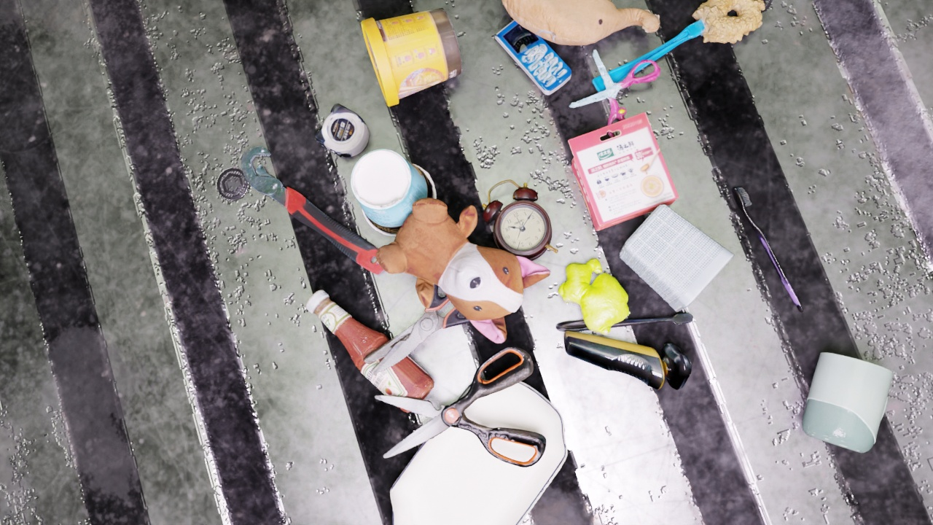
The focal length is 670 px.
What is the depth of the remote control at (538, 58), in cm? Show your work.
Opposite edges: (506, 25), (562, 86)
True size across the line of sight ≈ 11.9 cm
Apparent size = sqrt((562 - 506)^2 + (86 - 25)^2) = 83 px
Depth = focal length * true size / apparent size = 670 * 11.9 / 83 = 96.1 cm
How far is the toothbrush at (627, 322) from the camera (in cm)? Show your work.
Opposite edges: (556, 326), (693, 317)
True size across the line of sight ≈ 18.6 cm
Apparent size = sqrt((693 - 556)^2 + (326 - 317)^2) = 137 px
Depth = focal length * true size / apparent size = 670 * 18.6 / 137 = 91.0 cm
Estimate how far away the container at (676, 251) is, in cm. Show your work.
Opposite edges: (639, 225), (707, 285)
True size across the line of sight ≈ 11.8 cm
Apparent size = sqrt((707 - 639)^2 + (285 - 225)^2) = 91 px
Depth = focal length * true size / apparent size = 670 * 11.8 / 91 = 86.9 cm
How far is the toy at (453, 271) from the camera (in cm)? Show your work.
Opposite edges: (381, 246), (504, 342)
True size across the line of sight ≈ 19.9 cm
Apparent size = sqrt((504 - 381)^2 + (342 - 246)^2) = 156 px
Depth = focal length * true size / apparent size = 670 * 19.9 / 156 = 85.5 cm
